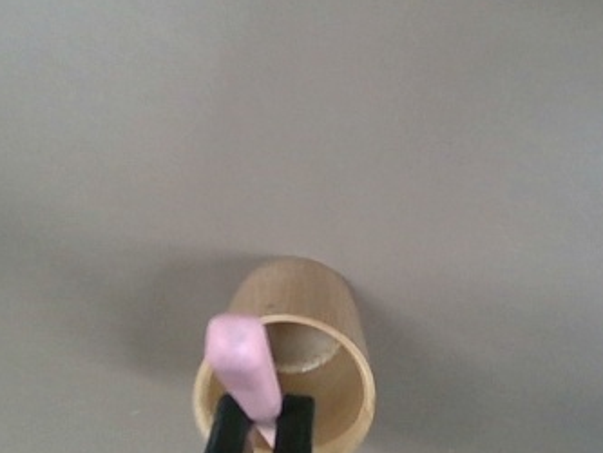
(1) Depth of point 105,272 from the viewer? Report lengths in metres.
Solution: 0.449 m.
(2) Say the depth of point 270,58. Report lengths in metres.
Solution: 0.423 m.
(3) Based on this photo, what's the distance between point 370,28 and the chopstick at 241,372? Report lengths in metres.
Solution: 0.338 m.
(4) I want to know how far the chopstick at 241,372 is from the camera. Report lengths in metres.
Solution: 0.117 m.
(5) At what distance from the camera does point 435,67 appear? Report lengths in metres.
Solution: 0.421 m.
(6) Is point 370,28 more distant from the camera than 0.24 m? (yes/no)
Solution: Yes.
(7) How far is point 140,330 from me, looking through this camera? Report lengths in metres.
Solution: 0.455 m.
